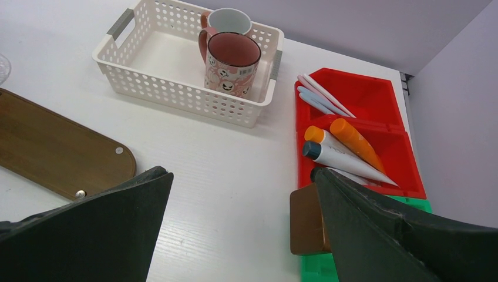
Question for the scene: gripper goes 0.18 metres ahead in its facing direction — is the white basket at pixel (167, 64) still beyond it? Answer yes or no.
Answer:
Yes.
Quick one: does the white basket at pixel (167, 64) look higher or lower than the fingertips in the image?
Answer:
The white basket at pixel (167, 64) is higher in the image.
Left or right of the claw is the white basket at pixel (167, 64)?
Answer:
The white basket at pixel (167, 64)? left.
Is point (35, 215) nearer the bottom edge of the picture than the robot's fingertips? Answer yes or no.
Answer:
Yes.
